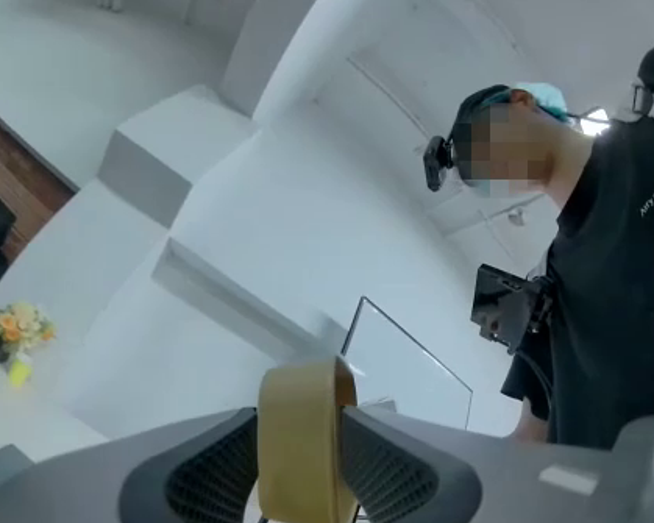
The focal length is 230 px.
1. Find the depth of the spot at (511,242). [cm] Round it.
196 centimeters.
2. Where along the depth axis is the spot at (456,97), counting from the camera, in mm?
1535 millimeters.
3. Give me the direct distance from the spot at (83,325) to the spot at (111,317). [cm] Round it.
11 centimeters.
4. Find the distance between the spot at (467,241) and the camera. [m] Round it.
2.18 meters.
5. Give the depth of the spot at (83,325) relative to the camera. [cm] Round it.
50 centimeters.
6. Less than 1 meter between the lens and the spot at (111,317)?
Yep.
